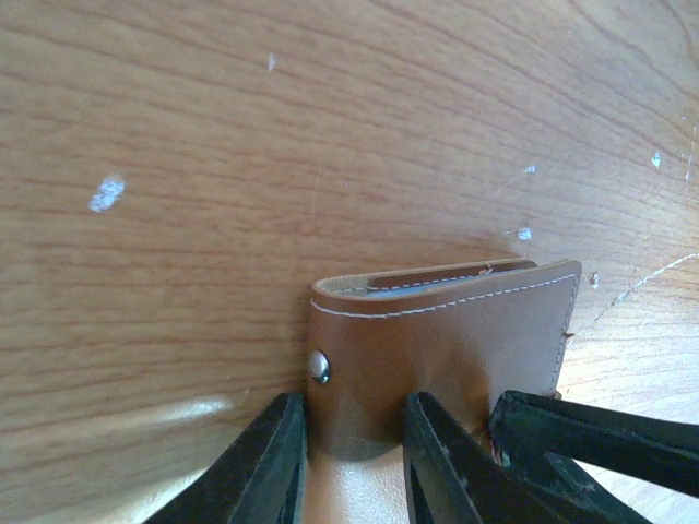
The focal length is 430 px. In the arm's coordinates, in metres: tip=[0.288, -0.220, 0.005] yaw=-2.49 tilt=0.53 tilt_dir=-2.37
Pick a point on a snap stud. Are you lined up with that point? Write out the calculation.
Snap stud: pixel (318, 366)
Spot straight below the gripper: (352, 419)
Error right in the image ≈ -0.009 m
Error up in the image ≈ 0.018 m
Image right, in the arm's axes = (cos(yaw), sin(yaw)) = (cos(-2.49), sin(-2.49)) = (-0.795, -0.606)
Image up, in the arm's axes = (-sin(yaw), cos(yaw)) = (0.606, -0.795)
Move = error right * image right + error up * image up = -0.009 * (-0.795, -0.606) + 0.018 * (0.606, -0.795) = (0.018, -0.009) m
Goal = tip + move = (0.288, -0.220) + (0.018, -0.009) = (0.306, -0.229) m
Distance to move = sqrt(0.018^2 + (-0.009)^2) = 0.02012 m
Lined up (within 0.02 m)? 0.02012 >= 0.02, so no
